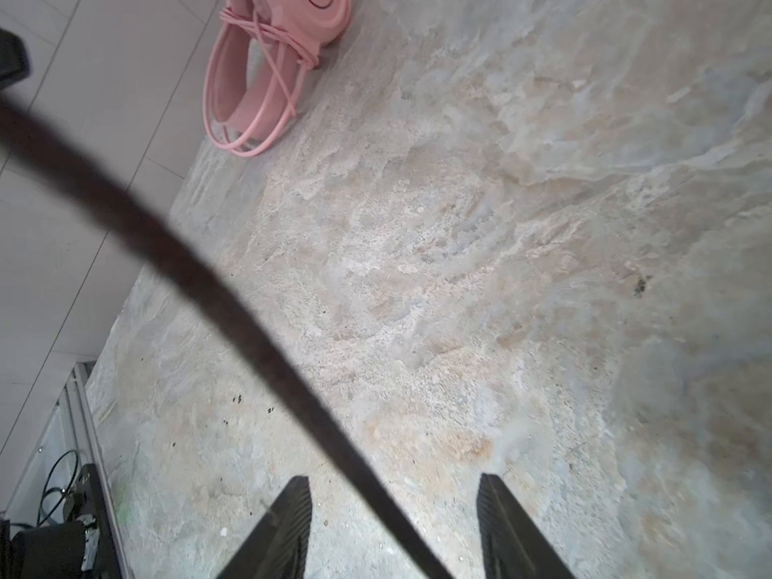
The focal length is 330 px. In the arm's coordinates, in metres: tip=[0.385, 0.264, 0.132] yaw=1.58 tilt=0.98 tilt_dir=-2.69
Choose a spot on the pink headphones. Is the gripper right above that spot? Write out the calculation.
Pink headphones: at (283, 34)
Spot straight below the gripper: (497, 471)
Error right in the picture ≈ -0.138 m
Error up in the picture ≈ 0.355 m
Picture right, in the arm's axes = (cos(yaw), sin(yaw)) = (cos(1.58), sin(1.58)) = (-0.009, 1.000)
Picture up, in the arm's axes = (-sin(yaw), cos(yaw)) = (-1.000, -0.009)
Move = error right × picture right + error up × picture up = -0.138 × (-0.009, 1.000) + 0.355 × (-1.000, -0.009) = (-0.354, -0.141) m
New position = tip + move = (0.385, 0.264) + (-0.354, -0.141) = (0.031, 0.123) m
Distance to move = √((-0.354)² + (-0.141)²) = 0.381 m
Lined up (within 0.02 m)? 0.381 ≥ 0.02, so no
